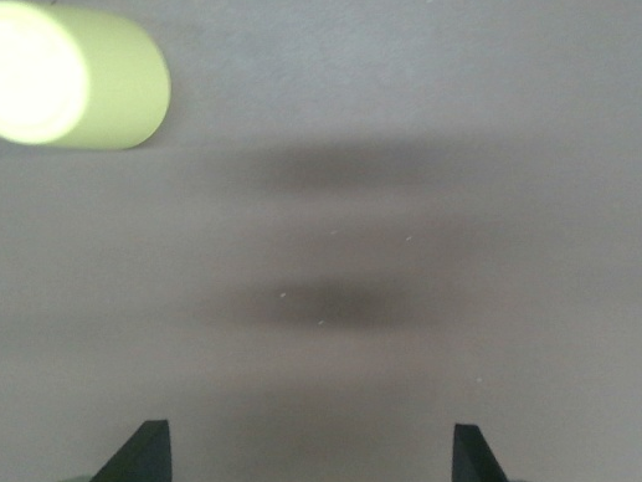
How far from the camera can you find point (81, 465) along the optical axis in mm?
363

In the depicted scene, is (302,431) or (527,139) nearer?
(527,139)

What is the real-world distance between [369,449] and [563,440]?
150 mm

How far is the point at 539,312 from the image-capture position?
0.323 meters

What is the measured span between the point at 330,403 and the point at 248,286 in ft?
0.348

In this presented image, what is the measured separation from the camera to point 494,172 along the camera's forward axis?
0.976 ft

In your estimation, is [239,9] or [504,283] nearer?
[239,9]

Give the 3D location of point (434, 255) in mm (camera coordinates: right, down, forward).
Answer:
(75, 10, 313)

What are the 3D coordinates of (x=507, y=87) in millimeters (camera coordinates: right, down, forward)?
(112, -92, 284)

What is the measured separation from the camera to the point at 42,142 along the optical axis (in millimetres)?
220

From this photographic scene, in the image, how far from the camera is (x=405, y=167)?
298 mm

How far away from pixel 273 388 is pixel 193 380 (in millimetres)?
57

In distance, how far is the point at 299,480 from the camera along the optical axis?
14.35 inches

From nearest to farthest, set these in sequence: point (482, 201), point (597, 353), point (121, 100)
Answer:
point (121, 100)
point (482, 201)
point (597, 353)

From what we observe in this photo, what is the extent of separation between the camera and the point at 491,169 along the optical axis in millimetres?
297

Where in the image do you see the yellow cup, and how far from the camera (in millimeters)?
(60, 73), 208 millimeters

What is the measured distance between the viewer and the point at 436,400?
34.4 centimetres

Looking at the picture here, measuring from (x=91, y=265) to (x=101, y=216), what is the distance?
0.112ft
